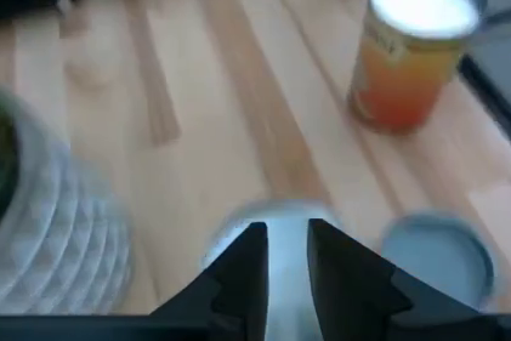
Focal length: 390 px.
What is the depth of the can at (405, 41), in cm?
22.6
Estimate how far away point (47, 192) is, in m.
0.161
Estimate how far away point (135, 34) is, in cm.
37.7
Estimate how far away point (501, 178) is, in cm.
27.4
